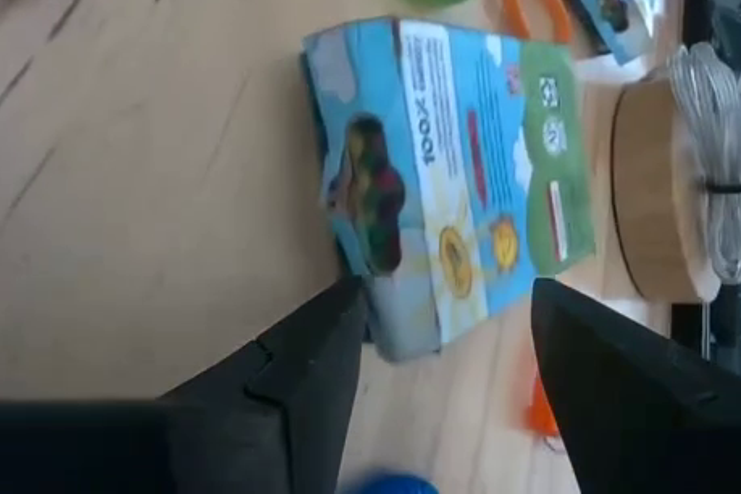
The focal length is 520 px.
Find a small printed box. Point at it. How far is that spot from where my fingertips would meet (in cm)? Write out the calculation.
Where the fingertips would meet: at (460, 294), depth ≈ 10.9 cm
Small printed box: at (454, 189), depth ≈ 11.9 cm
Forward = object depth - fingertip depth = 11.9 - 10.9 = 1.0 cm
Right of the fingertips ≈ 0.0 cm
Down from the fingertips ≈ -2.2 cm
Total distance = √(forward² + right² + down²) = √(1.0² + 0.0² + (-2.2)²) = 2.4 cm
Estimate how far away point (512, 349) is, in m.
0.190
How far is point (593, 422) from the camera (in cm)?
7.9
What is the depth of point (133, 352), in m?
0.089
